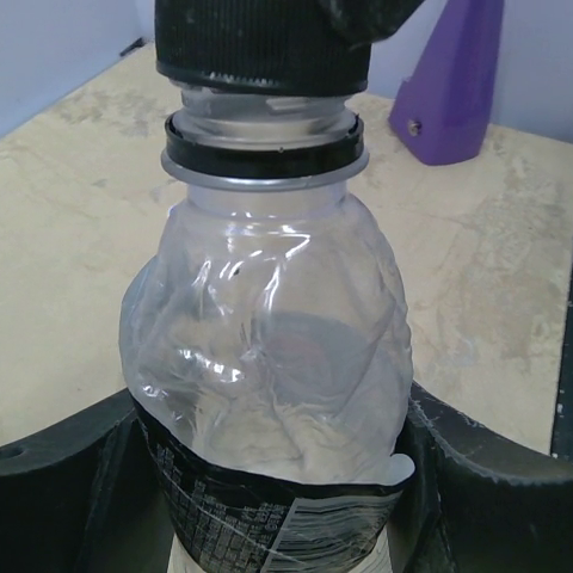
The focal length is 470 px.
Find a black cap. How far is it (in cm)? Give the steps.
Location: (256, 47)
Edge pixels: (156, 48), (369, 48)
Size in pixels = 369 - 156 = 213 px
Actual size: about 2.8 cm
Distance from the camera = focal length * actual size / size in pixels = 470 * 2.8 / 213 = 6.2 cm
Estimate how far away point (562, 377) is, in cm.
39.1
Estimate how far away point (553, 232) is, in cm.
50.6
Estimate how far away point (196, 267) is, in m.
0.071
